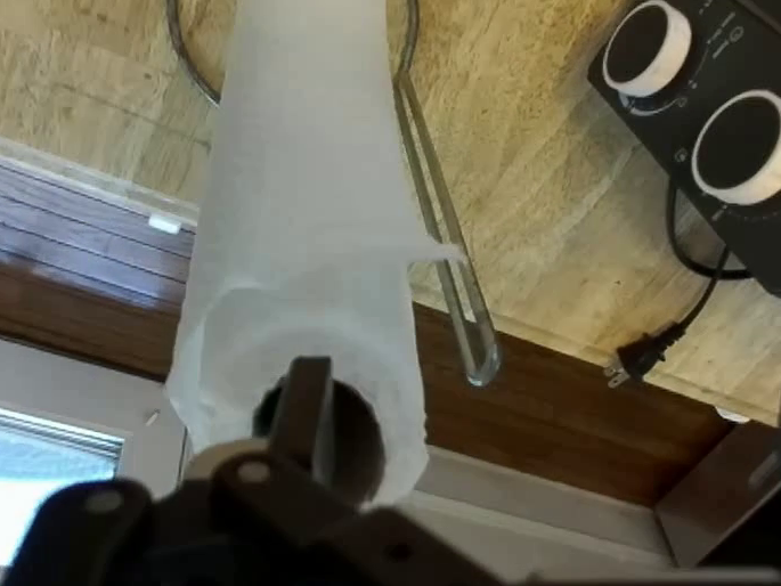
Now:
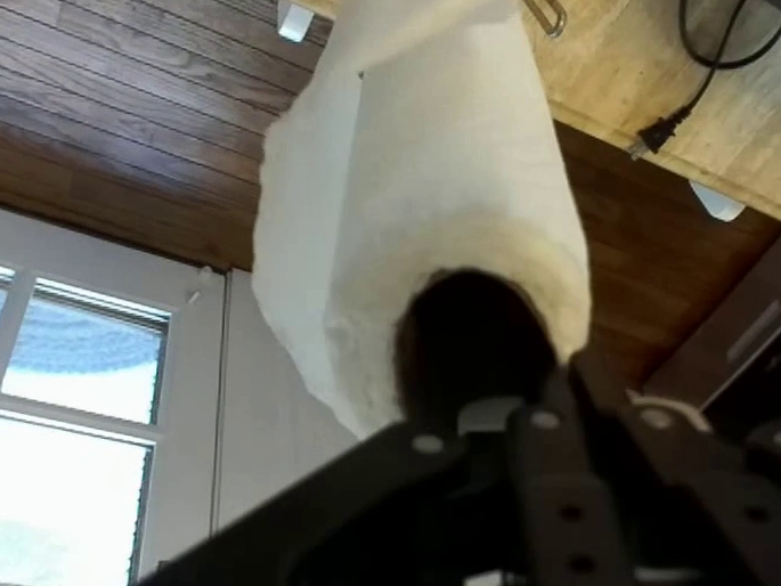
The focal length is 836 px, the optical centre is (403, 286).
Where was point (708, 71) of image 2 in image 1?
[708, 281]
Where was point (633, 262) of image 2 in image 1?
hidden
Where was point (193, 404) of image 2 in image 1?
hidden
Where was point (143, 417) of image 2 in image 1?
hidden
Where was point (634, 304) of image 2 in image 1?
[645, 420]
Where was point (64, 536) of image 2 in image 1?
out of view
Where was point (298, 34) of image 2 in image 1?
[171, 227]
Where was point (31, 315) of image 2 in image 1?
out of view
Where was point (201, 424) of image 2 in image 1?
hidden
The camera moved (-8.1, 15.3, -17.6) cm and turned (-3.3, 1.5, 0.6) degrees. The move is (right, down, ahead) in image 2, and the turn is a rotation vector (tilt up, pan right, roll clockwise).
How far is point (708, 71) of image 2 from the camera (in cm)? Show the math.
Match in image 1: (708, 281)
Lens distortion: small
Without the rotation = (708, 281) rotated by (3.3, -1.5, -0.6) degrees = (684, 230)
Parallax in y = 230 − 71 = 159 px
Pixels from centre = 230 − 286 = -56 px
Depth = (focal length × move down − pixels from centre × move ahead) ÷ parallax = (836 × 15.3 − (-56) × (-17.6)) ÷ 159 = (12790.8 − 985.6) ÷ 159 = 11805.2 ÷ 159 = 74.2 cm
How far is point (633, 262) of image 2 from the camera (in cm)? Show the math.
Match in image 1: hidden, so can't triangulate
Depth by eye ≈ 213.6 cm
